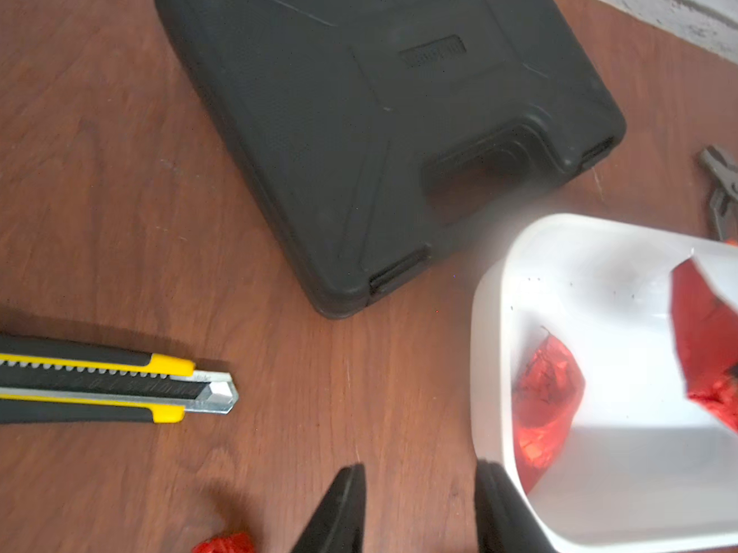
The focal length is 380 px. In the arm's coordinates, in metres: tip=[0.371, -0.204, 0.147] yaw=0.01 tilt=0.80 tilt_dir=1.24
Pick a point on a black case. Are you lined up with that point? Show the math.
Black case: pixel (400, 84)
Going straight down, the gripper lands at: (348, 418)
Offset right in the image ≈ 0.011 m
Offset up in the image ≈ 0.167 m
Image right, in the arm's axes = (cos(yaw), sin(yaw)) = (cos(0.01), sin(0.01)) = (1.000, 0.010)
Image up, in the arm's axes = (-sin(yaw), cos(yaw)) = (-0.010, 1.000)
Move = offset right * image right + offset up * image up = 0.011 * (1.000, 0.010) + 0.167 * (-0.010, 1.000) = (0.009, 0.167) m
Goal = tip + move = (0.371, -0.204) + (0.009, 0.167) = (0.380, -0.037) m
Distance to move = sqrt(0.009^2 + 0.167^2) = 0.167 m
Lined up (within 0.02 m)? 0.167 >= 0.02, so no
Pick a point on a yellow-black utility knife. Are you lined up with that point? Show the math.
Yellow-black utility knife: pixel (64, 381)
Going straight down, the gripper lands at: (348, 418)
Offset right in the image ≈ -0.134 m
Offset up in the image ≈ 0.020 m
Image right, in the arm's axes = (cos(yaw), sin(yaw)) = (cos(0.01), sin(0.01)) = (1.000, 0.010)
Image up, in the arm's axes = (-sin(yaw), cos(yaw)) = (-0.010, 1.000)
Move = offset right * image right + offset up * image up = -0.134 * (1.000, 0.010) + 0.020 * (-0.010, 1.000) = (-0.134, 0.019) m
Goal = tip + move = (0.371, -0.204) + (-0.134, 0.019) = (0.237, -0.185) m
Distance to move = sqrt((-0.134)^2 + 0.019^2) = 0.135 m
Lined up (within 0.02 m)? 0.135 >= 0.02, so no
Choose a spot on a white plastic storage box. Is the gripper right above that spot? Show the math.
White plastic storage box: pixel (653, 483)
Going straight down, the gripper lands at: (348, 418)
Offset right in the image ≈ 0.212 m
Offset up in the image ≈ -0.047 m
Image right, in the arm's axes = (cos(yaw), sin(yaw)) = (cos(0.01), sin(0.01)) = (1.000, 0.010)
Image up, in the arm's axes = (-sin(yaw), cos(yaw)) = (-0.010, 1.000)
Move = offset right * image right + offset up * image up = 0.212 * (1.000, 0.010) + (-0.047) * (-0.010, 1.000) = (0.212, -0.045) m
Goal = tip + move = (0.371, -0.204) + (0.212, -0.045) = (0.583, -0.249) m
Distance to move = sqrt(0.212^2 + (-0.045)^2) = 0.217 m
Lined up (within 0.02 m)? 0.217 >= 0.02, so no
